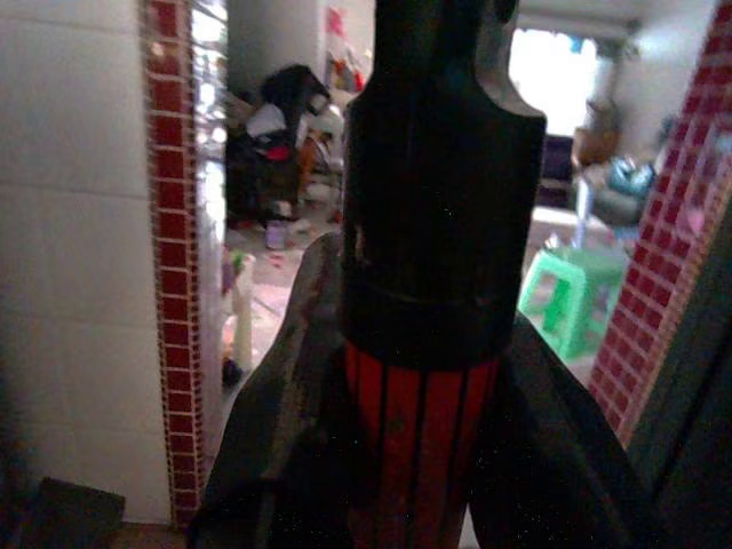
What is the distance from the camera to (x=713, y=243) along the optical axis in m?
0.727

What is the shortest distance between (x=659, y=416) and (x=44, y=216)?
42.58 inches

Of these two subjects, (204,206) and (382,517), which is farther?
(204,206)

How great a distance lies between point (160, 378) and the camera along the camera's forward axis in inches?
31.03

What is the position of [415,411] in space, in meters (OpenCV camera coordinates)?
(0.006, 0.018, 0.060)

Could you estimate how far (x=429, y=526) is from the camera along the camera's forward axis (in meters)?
0.071

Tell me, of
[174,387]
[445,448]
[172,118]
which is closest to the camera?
[445,448]

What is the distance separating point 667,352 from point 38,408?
43.56 inches

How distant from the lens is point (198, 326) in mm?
759

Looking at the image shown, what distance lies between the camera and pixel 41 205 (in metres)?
0.682

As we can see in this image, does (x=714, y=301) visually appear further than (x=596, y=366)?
No

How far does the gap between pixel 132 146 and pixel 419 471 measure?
2.270 ft

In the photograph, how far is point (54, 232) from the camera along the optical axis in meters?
0.698

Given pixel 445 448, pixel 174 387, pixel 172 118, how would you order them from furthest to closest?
pixel 174 387 → pixel 172 118 → pixel 445 448

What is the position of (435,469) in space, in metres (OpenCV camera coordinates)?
(0.009, 0.027, 0.065)

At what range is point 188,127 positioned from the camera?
630 millimetres

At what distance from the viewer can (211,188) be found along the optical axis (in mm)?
748

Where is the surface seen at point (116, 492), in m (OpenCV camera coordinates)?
(-0.490, 0.420, 0.901)

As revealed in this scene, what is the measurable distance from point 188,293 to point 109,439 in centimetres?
35.9

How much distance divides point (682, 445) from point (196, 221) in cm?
94.4

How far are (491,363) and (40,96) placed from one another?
76.6 cm

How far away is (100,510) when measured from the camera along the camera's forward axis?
2.911 feet

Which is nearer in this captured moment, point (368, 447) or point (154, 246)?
point (368, 447)
